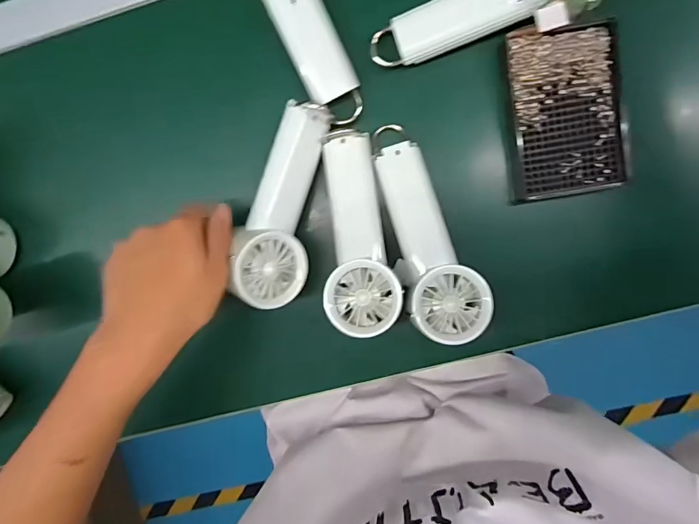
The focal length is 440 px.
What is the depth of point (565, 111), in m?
0.37
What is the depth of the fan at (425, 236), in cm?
38.5
